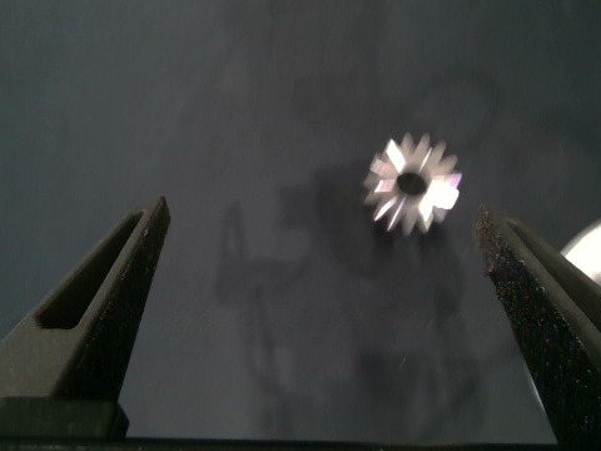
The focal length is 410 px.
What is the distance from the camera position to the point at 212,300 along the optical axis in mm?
228

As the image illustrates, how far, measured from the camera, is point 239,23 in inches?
8.29

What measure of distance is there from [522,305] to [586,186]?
5.59 inches

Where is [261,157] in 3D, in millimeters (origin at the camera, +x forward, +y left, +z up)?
(217, 21, 36)

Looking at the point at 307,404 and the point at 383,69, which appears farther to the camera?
the point at 307,404

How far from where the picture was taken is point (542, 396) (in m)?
0.093

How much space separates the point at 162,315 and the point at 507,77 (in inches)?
8.78

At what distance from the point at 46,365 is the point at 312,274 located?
16.2 centimetres

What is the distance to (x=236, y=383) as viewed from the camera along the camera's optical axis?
233 millimetres

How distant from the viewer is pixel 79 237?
0.230 meters

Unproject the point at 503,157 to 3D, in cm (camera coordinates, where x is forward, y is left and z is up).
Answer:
(20.7, -10.2, 3.4)

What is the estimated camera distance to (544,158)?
0.673 ft

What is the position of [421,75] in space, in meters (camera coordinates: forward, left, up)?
(0.206, -0.061, 0.075)

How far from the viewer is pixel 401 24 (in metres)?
0.204

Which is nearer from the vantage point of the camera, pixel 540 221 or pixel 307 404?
pixel 540 221

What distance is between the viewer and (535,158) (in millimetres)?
205

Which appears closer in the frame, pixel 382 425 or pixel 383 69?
pixel 383 69

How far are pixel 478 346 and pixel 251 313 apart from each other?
12.4 cm

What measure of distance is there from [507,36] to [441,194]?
0.084 metres

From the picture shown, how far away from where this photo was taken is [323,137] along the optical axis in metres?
0.213

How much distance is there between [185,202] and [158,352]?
90 millimetres
